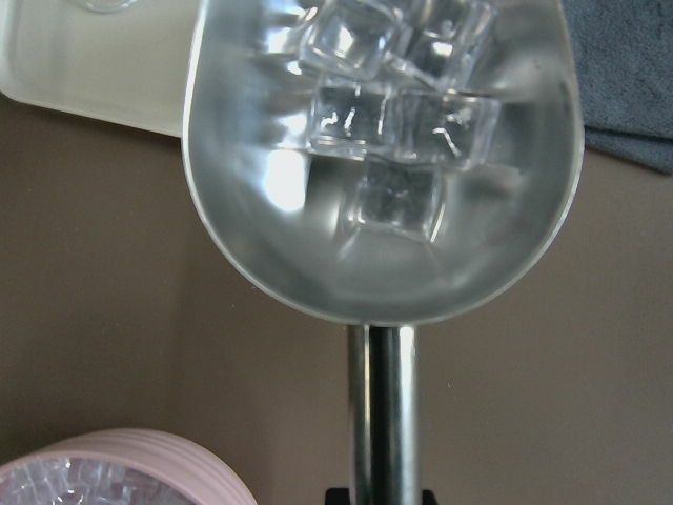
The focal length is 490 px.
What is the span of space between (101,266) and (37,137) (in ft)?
0.325

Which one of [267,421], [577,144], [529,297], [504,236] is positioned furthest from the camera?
[267,421]

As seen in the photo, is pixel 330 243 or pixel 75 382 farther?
pixel 75 382

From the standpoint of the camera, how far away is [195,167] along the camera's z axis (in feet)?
0.423

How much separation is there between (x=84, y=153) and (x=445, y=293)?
0.295 m

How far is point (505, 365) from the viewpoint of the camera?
1.040 feet

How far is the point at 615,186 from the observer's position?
0.300 metres

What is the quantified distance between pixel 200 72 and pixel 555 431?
309 millimetres

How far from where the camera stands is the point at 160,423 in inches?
13.57

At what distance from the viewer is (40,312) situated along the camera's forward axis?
0.346 meters

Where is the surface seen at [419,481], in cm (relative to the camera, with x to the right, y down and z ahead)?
(1.8, 5.1, 10.8)

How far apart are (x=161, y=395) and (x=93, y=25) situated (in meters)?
0.255

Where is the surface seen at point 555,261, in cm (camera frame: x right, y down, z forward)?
(13.8, 0.7, 30.8)

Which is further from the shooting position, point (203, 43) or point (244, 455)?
point (244, 455)

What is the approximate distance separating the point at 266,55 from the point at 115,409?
30.2 centimetres

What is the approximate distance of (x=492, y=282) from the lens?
132 millimetres

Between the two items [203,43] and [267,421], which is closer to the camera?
[203,43]

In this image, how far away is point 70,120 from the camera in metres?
0.331

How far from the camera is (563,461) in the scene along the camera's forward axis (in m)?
0.319

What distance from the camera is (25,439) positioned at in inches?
14.04

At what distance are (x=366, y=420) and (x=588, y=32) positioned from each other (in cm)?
28.3

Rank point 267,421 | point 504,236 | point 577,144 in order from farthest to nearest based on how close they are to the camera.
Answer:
point 267,421 → point 577,144 → point 504,236

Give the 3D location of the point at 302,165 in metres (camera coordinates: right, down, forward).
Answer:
(-0.010, -0.025, 0.140)
